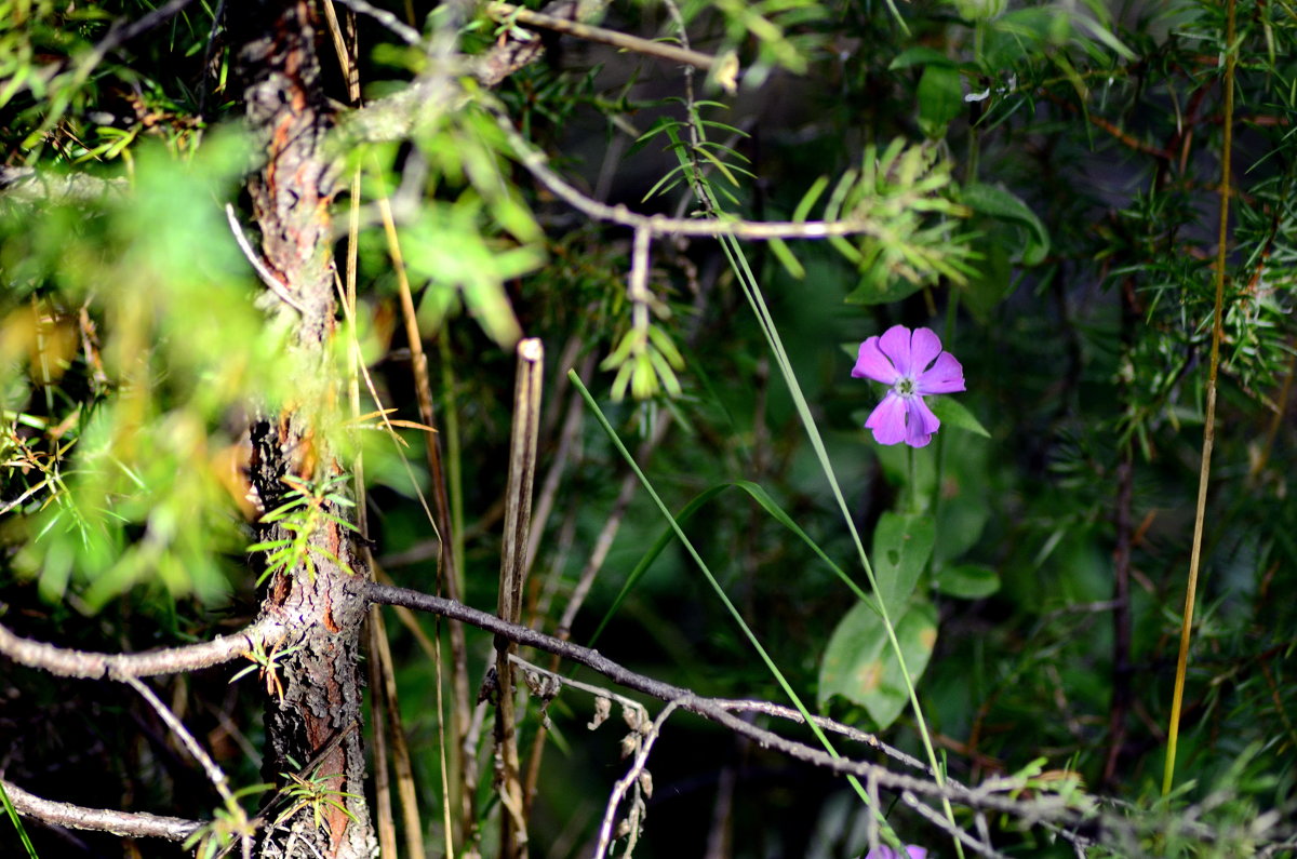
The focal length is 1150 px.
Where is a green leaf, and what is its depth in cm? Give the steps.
Location: (876, 660)
Edges: (821, 709), (934, 606)
Apparent span = sqrt((934 - 821)**2 + (709 - 606)**2) = 153 px
Physical span ~ 4.6 cm
Distance = focal length * physical span / apparent span = 1150 * 4.6 / 153 = 34.6 cm
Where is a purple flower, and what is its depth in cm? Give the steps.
Location: (907, 383)
Edges: (906, 443), (908, 329)
Apparent span = sqrt((908 - 906)**2 + (443 - 329)**2) = 114 px
Physical span ~ 3.2 cm
Distance = focal length * physical span / apparent span = 1150 * 3.2 / 114 = 32.3 cm
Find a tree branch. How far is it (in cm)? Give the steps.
Location: (711, 708)
Edges: (369, 588), (1074, 821)
Apparent span = sqrt((1074 - 369)**2 + (821 - 588)**2) = 743 px
Physical span ~ 16.2 cm
Distance = focal length * physical span / apparent span = 1150 * 16.2 / 743 = 25.1 cm
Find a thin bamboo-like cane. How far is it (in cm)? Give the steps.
Location: (446, 537)
Edges: (384, 195), (467, 839)
Apparent span = sqrt((467 - 384)**2 + (839 - 195)**2) = 649 px
Physical span ~ 17.5 cm
Distance = focal length * physical span / apparent span = 1150 * 17.5 / 649 = 31.0 cm
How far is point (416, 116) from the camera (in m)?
0.251
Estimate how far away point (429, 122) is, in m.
0.245
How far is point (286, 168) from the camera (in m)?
0.251
